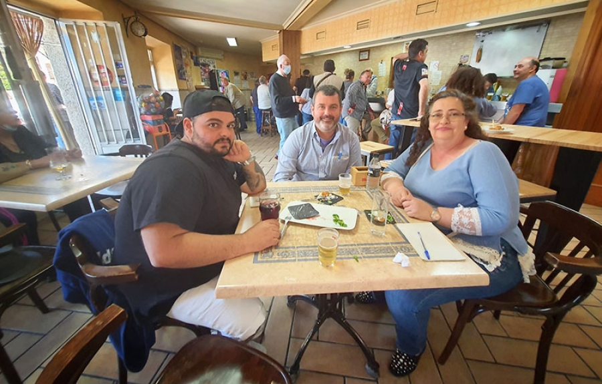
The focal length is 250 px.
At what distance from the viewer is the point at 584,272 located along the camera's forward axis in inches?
36.1

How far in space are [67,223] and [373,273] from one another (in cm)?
332

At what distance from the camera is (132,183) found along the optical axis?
930mm

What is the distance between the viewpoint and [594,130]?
3094 mm

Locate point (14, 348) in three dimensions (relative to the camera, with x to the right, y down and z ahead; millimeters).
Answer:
(-1638, 898, 1414)

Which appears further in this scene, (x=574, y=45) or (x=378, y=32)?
(x=378, y=32)

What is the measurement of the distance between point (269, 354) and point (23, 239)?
83.6 inches

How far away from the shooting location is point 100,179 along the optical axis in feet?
5.54

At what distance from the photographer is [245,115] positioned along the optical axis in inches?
338

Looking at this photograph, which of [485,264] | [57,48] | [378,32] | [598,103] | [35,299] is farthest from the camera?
[378,32]

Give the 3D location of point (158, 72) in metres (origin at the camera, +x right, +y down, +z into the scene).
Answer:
(-4.07, -3.41, 7.05)

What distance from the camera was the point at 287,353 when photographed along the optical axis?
138cm

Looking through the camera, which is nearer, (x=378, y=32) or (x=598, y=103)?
(x=598, y=103)

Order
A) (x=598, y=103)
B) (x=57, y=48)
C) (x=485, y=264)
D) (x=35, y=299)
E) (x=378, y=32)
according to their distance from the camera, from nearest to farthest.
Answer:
1. (x=485, y=264)
2. (x=35, y=299)
3. (x=598, y=103)
4. (x=57, y=48)
5. (x=378, y=32)

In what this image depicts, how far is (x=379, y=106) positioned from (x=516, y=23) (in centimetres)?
236

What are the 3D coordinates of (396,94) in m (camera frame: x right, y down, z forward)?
(1.41, -1.45, 3.67)

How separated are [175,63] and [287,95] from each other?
190 inches

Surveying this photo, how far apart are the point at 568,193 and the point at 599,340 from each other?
1044mm

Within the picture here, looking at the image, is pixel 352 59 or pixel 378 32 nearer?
pixel 378 32

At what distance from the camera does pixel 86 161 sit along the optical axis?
2.14 meters

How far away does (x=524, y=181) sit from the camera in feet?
6.92

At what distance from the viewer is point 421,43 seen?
10.2 ft

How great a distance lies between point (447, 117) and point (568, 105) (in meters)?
3.50
